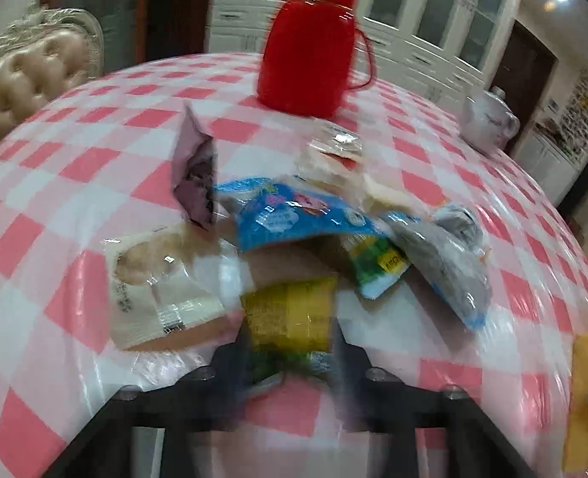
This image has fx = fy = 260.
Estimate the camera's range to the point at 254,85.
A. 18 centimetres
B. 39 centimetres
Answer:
B. 39 centimetres
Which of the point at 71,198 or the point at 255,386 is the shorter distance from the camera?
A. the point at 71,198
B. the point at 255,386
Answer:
B. the point at 255,386
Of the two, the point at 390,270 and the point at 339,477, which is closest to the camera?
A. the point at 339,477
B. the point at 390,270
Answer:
A. the point at 339,477
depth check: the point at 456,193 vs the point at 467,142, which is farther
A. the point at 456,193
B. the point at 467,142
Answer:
B. the point at 467,142
